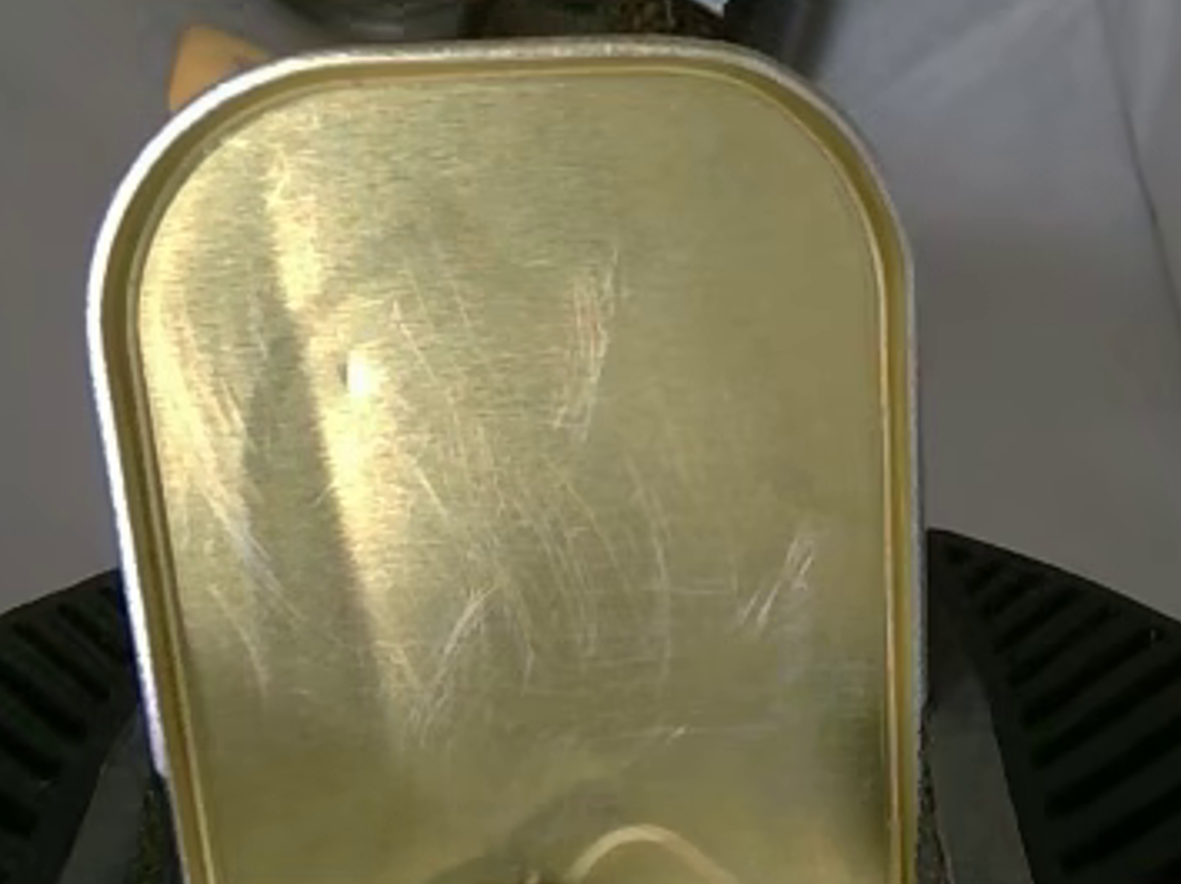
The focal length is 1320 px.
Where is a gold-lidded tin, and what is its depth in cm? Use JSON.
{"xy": [505, 368], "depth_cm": 8.9}
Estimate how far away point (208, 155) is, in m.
0.085
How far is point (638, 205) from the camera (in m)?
0.088
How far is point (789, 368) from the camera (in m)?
0.090
